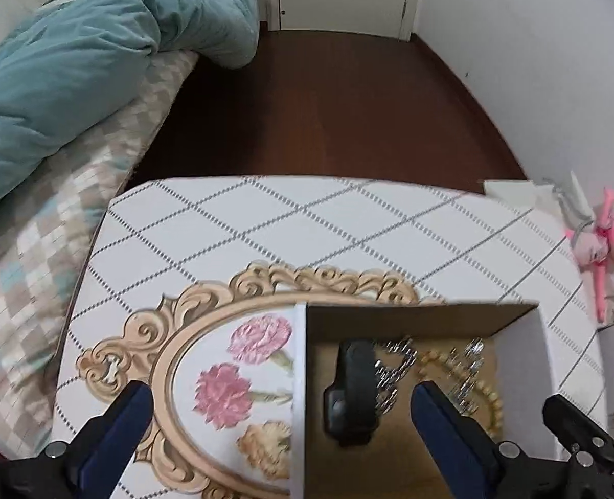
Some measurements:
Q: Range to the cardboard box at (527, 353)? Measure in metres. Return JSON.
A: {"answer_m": 0.184}
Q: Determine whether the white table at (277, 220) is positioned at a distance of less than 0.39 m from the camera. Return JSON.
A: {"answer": true}
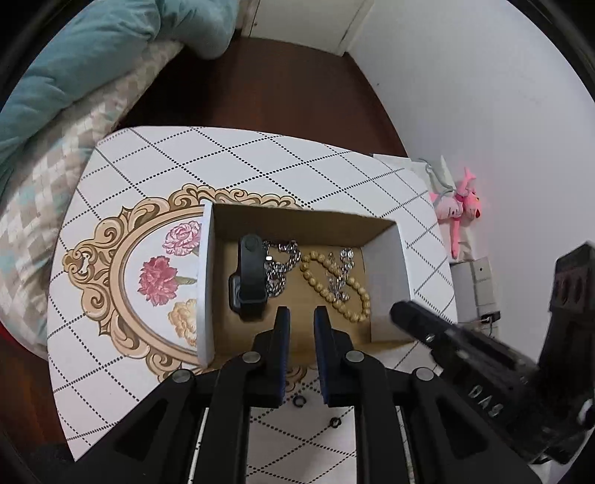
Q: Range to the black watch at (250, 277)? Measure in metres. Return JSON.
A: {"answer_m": 0.170}
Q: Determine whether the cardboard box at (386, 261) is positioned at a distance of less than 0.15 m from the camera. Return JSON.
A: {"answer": false}
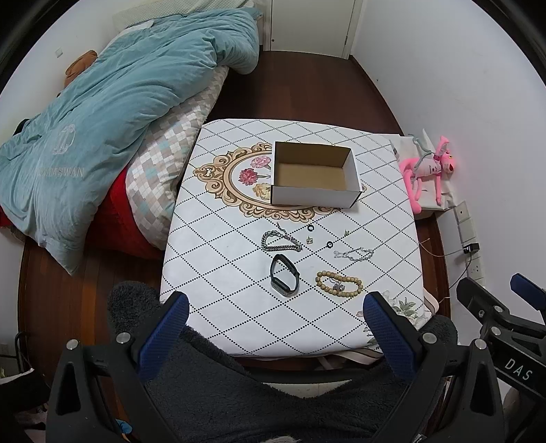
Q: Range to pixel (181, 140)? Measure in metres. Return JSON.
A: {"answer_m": 0.513}
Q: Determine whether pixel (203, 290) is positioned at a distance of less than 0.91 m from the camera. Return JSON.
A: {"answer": true}
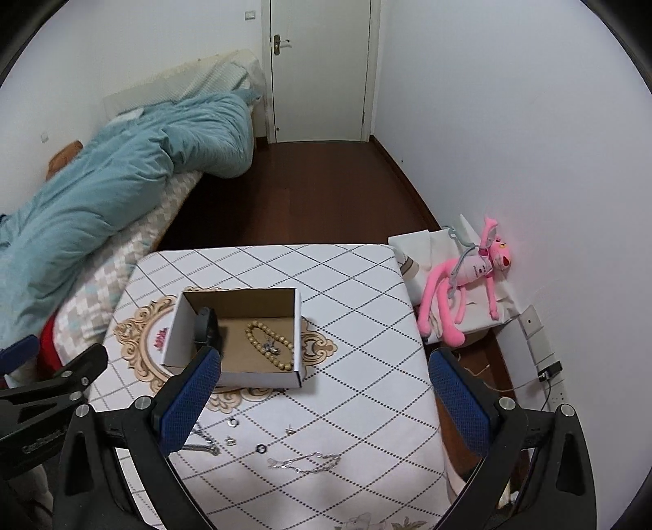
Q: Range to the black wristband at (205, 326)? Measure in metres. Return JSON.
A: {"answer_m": 0.316}
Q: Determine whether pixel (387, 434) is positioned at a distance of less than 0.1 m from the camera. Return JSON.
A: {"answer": false}
